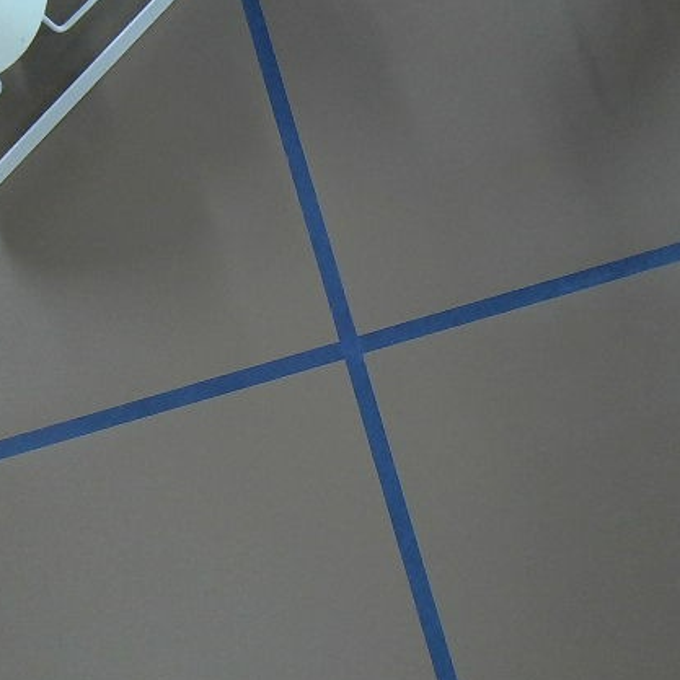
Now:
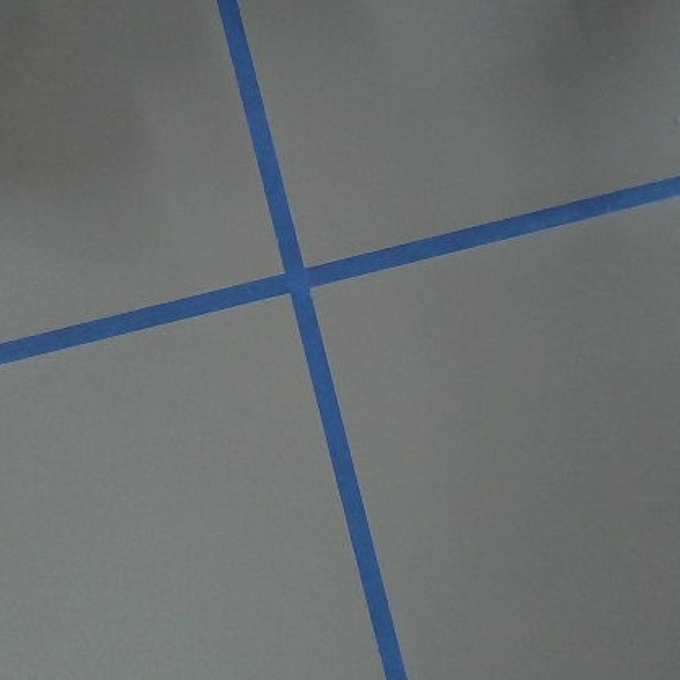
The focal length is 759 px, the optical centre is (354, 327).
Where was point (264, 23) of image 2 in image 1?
[313, 118]
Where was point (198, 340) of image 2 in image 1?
[262, 405]
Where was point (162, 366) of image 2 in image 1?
[231, 430]
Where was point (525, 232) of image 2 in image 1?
[561, 294]
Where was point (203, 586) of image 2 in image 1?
[273, 636]
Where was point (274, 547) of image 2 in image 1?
[339, 597]
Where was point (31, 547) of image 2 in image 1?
[116, 601]
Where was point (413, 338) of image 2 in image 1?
[460, 396]
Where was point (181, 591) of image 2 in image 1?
[254, 641]
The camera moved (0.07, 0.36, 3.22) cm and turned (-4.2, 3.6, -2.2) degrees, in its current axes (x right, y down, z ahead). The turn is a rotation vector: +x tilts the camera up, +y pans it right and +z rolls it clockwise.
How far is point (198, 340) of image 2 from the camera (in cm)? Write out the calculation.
Same point in image 1: (262, 405)
Lens distortion: small
With the camera's turn undone = (262, 405) rotated by (4.2, -3.6, 2.2) degrees = (212, 345)
Parallax in x = 212 - 198 = 14 px
Pixels from centre = 212 - 354 = -142 px
Depth = (focal length * move right - pixels from centre * move ahead) / parallax = (759 * 0.07 - (-142) * 3.22) / 14 = (53.13 - (-457.24)) / 14 = 510.37 / 14 = 36.5 cm
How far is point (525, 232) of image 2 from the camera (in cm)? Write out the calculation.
Same point in image 1: (561, 294)
Lens distortion: small
With the camera's turn undone = (561, 294) rotated by (4.2, -3.6, 2.2) degrees = (514, 246)
Parallax in y = 246 - 232 = 14 px
Pixels from centre = 246 - 327 = -81 px
Depth = (focal length * move down - pixels from centre * move ahead) / parallax = (759 * 0.36 - (-81) * 3.22) / 14 = (273.24 - (-260.82)) / 14 = 534.06 / 14 = 38.1 cm
